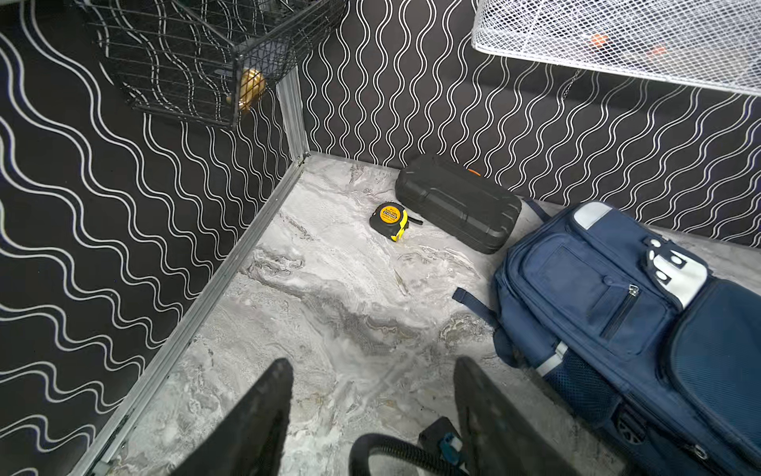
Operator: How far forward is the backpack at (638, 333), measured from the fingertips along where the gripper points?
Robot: 197 millimetres.
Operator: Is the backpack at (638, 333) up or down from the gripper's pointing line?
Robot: Down.
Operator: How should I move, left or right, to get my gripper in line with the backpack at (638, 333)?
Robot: Right.
